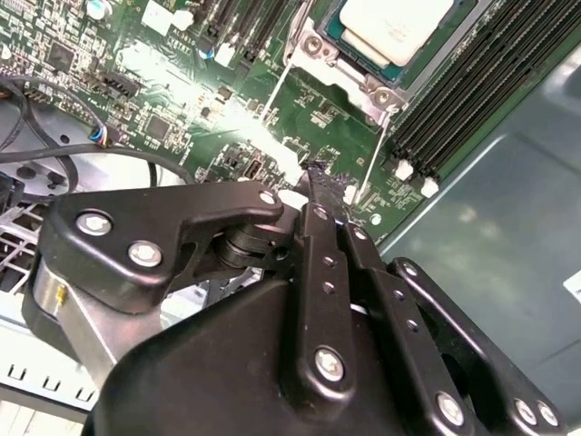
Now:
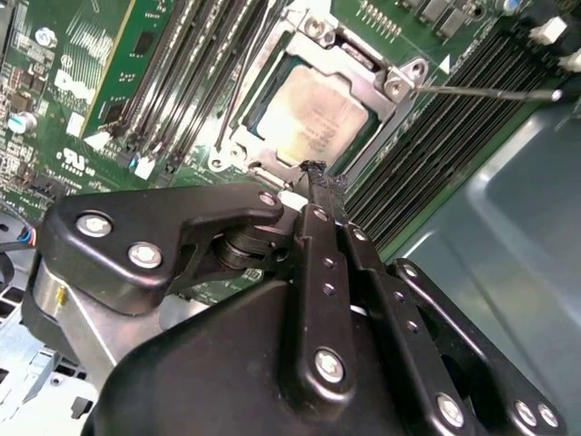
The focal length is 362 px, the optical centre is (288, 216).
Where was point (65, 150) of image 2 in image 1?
[139, 43]
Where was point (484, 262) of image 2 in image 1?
[572, 145]
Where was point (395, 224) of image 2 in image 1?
[464, 130]
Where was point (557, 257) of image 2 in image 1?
out of view
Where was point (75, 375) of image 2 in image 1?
hidden
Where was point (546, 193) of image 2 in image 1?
out of view
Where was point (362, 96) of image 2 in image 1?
out of view
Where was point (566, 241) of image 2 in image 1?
out of view
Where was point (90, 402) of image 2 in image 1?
hidden
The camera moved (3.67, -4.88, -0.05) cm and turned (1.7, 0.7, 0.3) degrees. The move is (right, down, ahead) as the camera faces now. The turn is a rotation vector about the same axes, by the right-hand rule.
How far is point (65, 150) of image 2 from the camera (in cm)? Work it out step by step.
In image 1: (139, 43)
Lens distortion: small
Corrected for the turn = (139, 43) rotated by (-1.7, -0.7, -0.3) degrees = (135, 56)
Shift in y = 56 − 150 = -94 px
Pixels from centre = 56 − 216 = -160 px
Depth = (focal length × move down − pixels from centre × move ahead) / shift = (362 × (-4.88) − (-160) × (-0.05)) / (-94) = (-1766.56 − 8) / (-94) = -1774.56 / (-94) = 18.9 cm
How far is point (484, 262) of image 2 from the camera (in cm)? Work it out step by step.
In image 1: (572, 145)
Lens distortion: small
Corrected for the turn = (572, 145) rotated by (-1.7, -0.7, -0.3) degrees = (563, 155)
Shift in y = 155 − 262 = -107 px
Pixels from centre = 155 − 216 = -61 px
Depth = (focal length × move down − pixels from centre × move ahead) / shift = (362 × (-4.88) − (-61) × (-0.05)) / (-107) = (-1766.56 − 3.05) / (-107) = -1769.61 / (-107) = 16.5 cm
